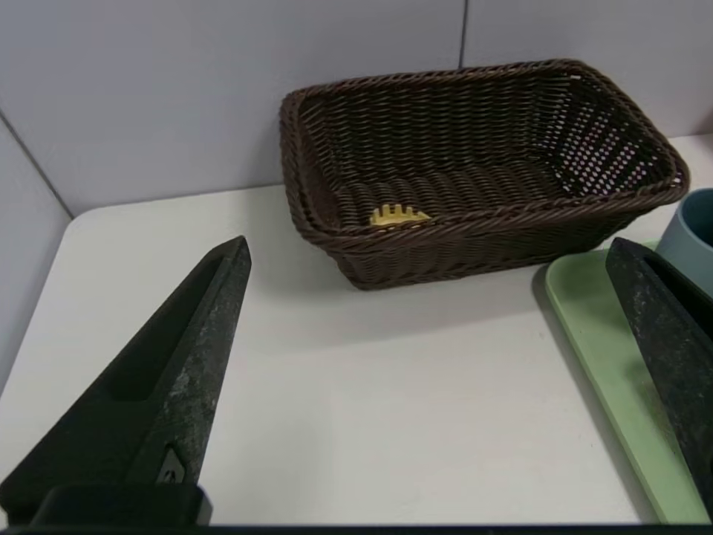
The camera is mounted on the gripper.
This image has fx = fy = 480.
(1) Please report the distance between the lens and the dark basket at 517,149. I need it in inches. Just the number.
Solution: 19.7
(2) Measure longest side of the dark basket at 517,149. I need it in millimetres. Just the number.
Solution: 295
